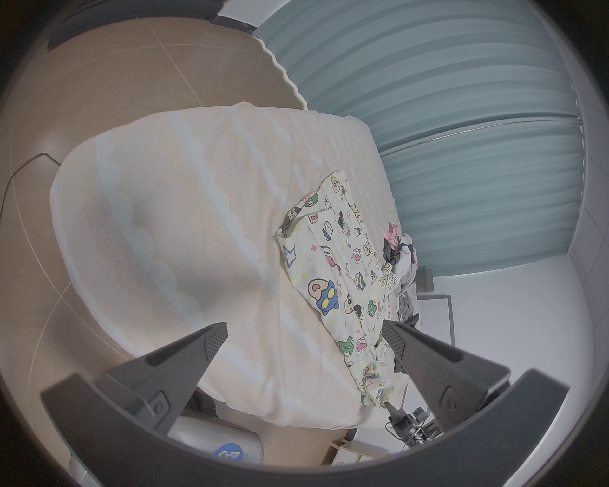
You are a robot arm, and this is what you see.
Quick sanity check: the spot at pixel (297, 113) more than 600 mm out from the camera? No
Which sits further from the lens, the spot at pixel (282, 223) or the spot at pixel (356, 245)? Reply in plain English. Given the spot at pixel (356, 245) and the spot at pixel (282, 223), the farther one from the lens is the spot at pixel (356, 245).
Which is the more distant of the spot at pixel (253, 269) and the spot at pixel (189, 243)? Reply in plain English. Out of the spot at pixel (253, 269) and the spot at pixel (189, 243), the one further from the camera is the spot at pixel (253, 269).
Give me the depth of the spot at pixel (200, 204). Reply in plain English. From the lens, the spot at pixel (200, 204) is about 126 mm away.
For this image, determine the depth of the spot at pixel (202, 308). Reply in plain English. Relative to the camera, the spot at pixel (202, 308) sits at a depth of 113 mm.
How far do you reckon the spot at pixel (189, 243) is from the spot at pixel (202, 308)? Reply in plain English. The distance from the spot at pixel (189, 243) to the spot at pixel (202, 308) is 53 mm.
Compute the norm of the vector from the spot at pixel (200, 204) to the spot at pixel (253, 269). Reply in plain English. Between the spot at pixel (200, 204) and the spot at pixel (253, 269), the distance is 78 mm.
